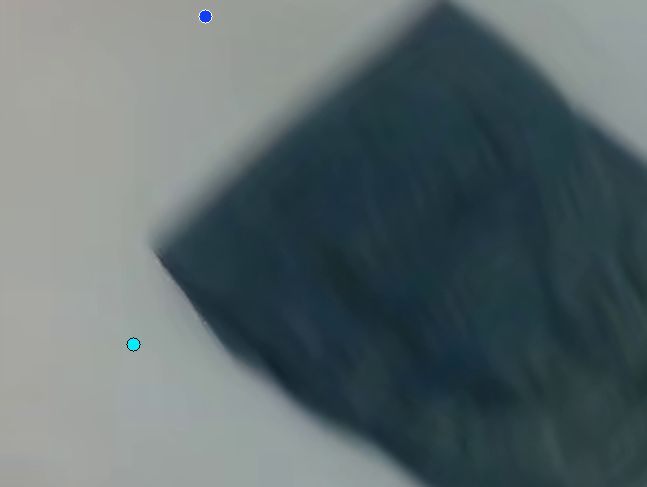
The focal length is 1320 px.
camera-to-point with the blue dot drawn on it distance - 0.760 m
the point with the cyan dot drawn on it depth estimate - 0.665 m
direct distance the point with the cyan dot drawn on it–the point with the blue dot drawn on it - 0.201 m
